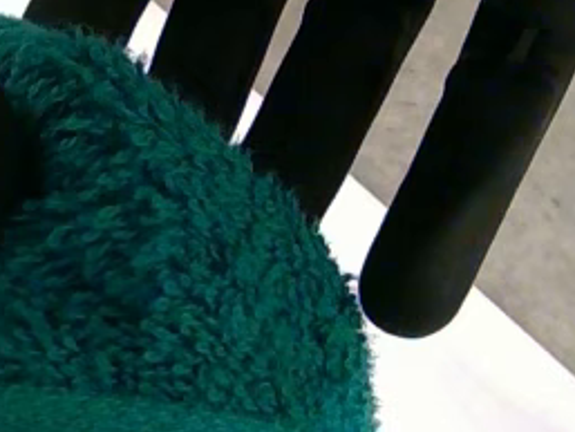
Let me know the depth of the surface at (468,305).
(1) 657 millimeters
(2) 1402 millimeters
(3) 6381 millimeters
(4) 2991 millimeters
(1)
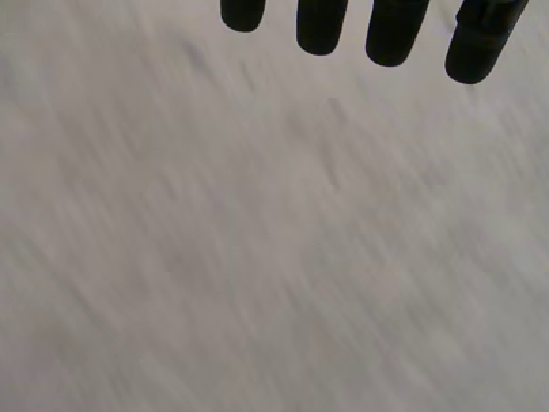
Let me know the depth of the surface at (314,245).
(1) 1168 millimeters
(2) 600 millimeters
(2)
